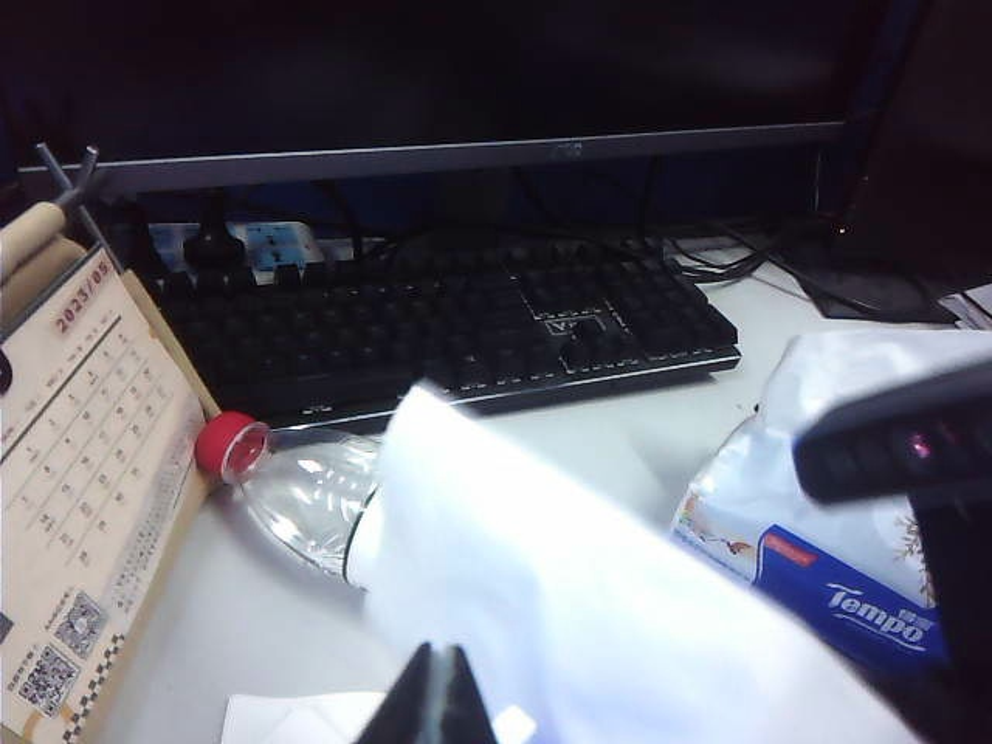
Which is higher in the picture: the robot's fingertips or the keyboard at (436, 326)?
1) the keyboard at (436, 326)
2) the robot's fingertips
1
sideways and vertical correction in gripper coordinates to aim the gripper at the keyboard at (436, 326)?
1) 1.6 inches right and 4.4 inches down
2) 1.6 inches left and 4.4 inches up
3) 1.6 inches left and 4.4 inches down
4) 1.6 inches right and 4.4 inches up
3
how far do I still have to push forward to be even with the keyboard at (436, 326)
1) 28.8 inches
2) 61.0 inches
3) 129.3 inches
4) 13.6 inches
4
